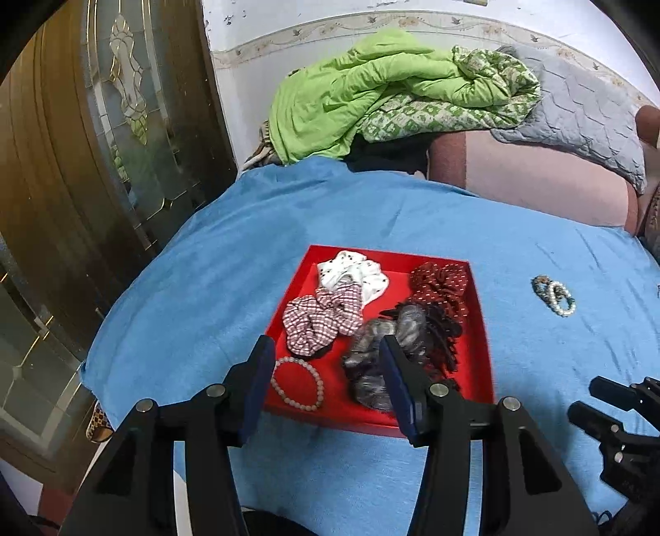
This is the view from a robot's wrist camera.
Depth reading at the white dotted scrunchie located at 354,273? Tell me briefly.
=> Approximately 12 in.
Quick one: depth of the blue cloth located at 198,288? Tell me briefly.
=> Roughly 15 in.
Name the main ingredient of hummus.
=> Chickpeas
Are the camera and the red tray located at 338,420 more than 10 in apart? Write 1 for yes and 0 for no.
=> 0
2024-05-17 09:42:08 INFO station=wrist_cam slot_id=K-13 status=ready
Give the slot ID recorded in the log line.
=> K-13
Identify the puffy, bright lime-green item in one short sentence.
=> It is a comforter.
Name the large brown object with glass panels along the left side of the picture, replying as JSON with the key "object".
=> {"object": "door"}
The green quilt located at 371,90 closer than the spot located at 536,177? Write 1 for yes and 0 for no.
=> 0
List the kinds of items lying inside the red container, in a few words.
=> Scrunchies and a beaded bracelet
